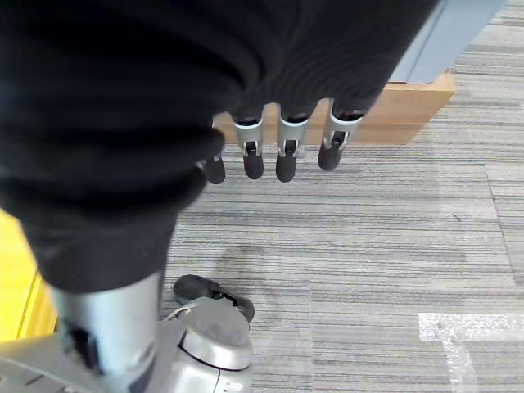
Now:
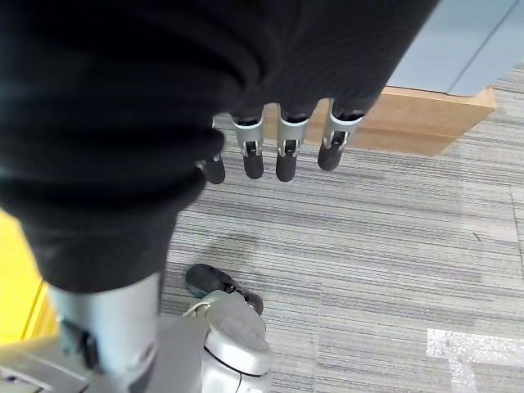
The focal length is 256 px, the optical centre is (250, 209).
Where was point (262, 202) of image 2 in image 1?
[244, 207]
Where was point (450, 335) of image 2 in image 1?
[441, 317]
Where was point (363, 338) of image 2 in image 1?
[355, 330]
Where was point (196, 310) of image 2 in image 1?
[176, 316]
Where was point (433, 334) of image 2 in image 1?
[424, 318]
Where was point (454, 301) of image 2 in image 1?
[441, 283]
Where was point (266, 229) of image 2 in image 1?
[251, 233]
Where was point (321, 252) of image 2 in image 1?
[306, 250]
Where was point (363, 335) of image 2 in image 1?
[356, 326]
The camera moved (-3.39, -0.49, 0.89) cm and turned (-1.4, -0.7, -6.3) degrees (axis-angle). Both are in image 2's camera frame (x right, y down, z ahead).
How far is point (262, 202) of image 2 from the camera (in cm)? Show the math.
Match in image 1: (244, 207)
Lens distortion: small
Without the rotation = (244, 207) rotated by (1.4, 0.7, 6.3) degrees = (248, 200)
Shift in x = 248 - 262 = -14 px
Pixels from centre = 248 - 250 = -2 px
Depth = (focal length * move right - pixels from centre * move ahead) / shift = (256 * (-3.39) - (-2) * 0.89) / (-14) = (-867.84 - (-1.78)) / (-14) = -866.06 / (-14) = 61.9 cm
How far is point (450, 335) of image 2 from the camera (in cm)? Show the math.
Match in image 1: (441, 317)
Lens distortion: small
Without the rotation = (441, 317) rotated by (1.4, 0.7, 6.3) degrees = (431, 331)
Shift in x = 431 - 450 = -19 px
Pixels from centre = 431 - 250 = 181 px
Depth = (focal length * move right - pixels from centre * move ahead) / shift = (256 * (-3.39) - 181 * 0.89) / (-19) = (-867.84 - 161.09) / (-19) = -1028.93 / (-19) = 54.2 cm
